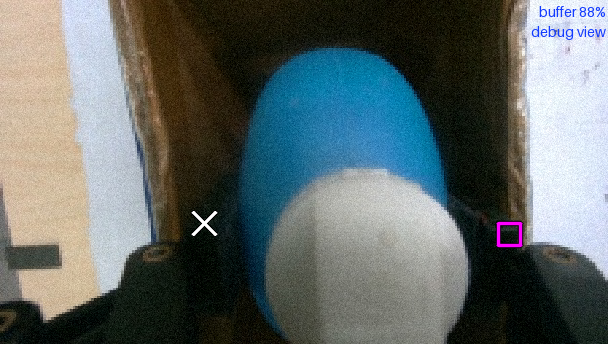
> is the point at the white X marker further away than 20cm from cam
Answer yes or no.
no
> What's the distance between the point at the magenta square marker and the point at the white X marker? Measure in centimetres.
6.7cm
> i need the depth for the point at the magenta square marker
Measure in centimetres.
6.7cm
